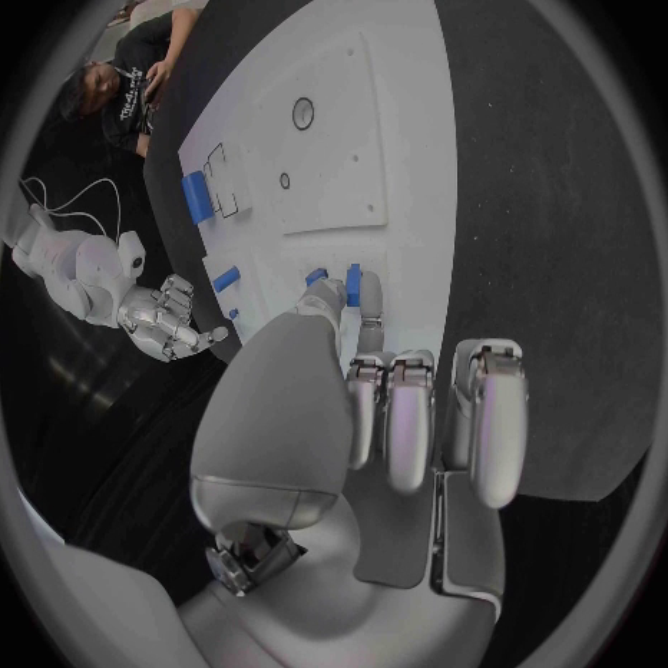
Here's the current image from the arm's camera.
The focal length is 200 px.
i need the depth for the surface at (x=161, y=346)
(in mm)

Around 217 mm.

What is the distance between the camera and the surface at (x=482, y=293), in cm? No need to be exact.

About 12 cm from the camera.

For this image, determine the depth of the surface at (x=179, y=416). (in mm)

The surface at (x=179, y=416) sits about 889 mm away.

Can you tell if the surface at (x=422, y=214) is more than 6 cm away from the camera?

Yes

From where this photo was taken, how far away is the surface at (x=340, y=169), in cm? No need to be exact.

It's roughly 12 cm from the lens.

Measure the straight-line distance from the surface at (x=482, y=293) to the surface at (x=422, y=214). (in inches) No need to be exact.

roughly 3 in

